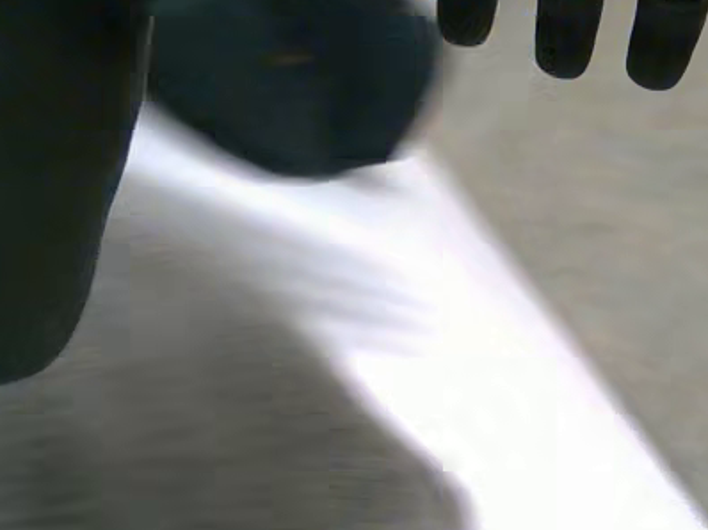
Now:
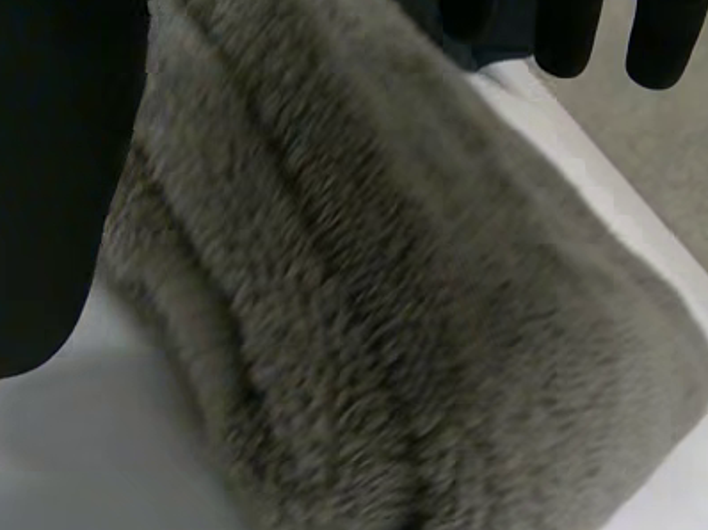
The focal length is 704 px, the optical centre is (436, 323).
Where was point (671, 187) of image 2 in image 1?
[555, 277]
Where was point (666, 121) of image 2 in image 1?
[550, 212]
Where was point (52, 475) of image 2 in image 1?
out of view
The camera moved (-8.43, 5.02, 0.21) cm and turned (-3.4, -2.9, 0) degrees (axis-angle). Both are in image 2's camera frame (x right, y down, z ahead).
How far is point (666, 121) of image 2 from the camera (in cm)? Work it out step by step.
Same point in image 1: (550, 212)
Lens distortion: small
Without the rotation = (550, 212) rotated by (3.4, 2.9, 0) degrees = (588, 167)
Disparity in x = 588 - 666 = -78 px
Pixels from centre = 588 - 436 = 152 px
Depth = (focal length * move right - pixels from centre * move ahead) / disparity = (704 * (-8.43) - 152 * 0.21) / (-78) = (-5934.72 - 31.92) / (-78) = -5966.64 / (-78) = 76.5 cm
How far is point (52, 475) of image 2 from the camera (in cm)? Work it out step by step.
Same point in image 1: out of view, so can't triangulate
Estimated depth ≈ 12.6 cm
